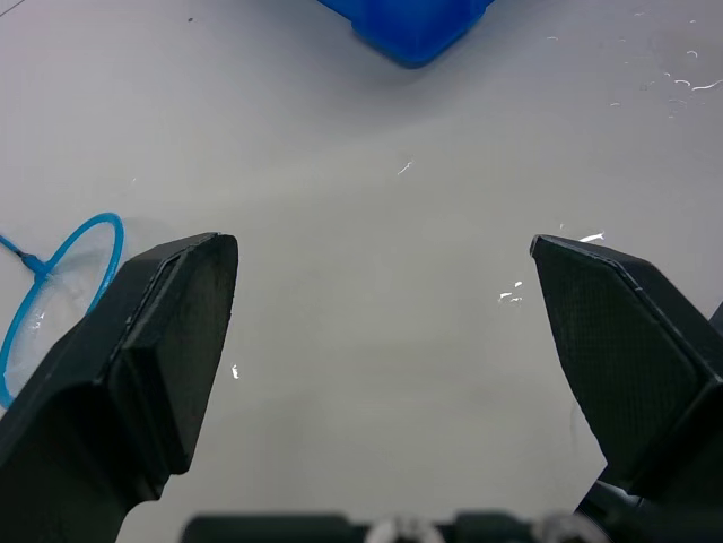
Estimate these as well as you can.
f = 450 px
So how far away from us is the surface at 569,322 in this picture? Tell me briefly. 0.085 metres or so.
So how far away from us is the surface at 226,248 in this picture? Tell me briefly. 0.089 metres or so.
So how far away from us is the surface at 157,483 in this picture? Tell me briefly. 0.065 metres or so.
